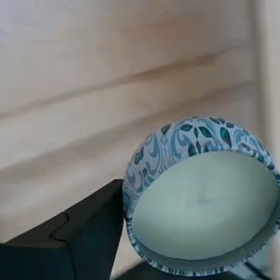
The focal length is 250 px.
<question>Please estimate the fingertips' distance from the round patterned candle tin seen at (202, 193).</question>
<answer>Approximately 1.8 centimetres.</answer>
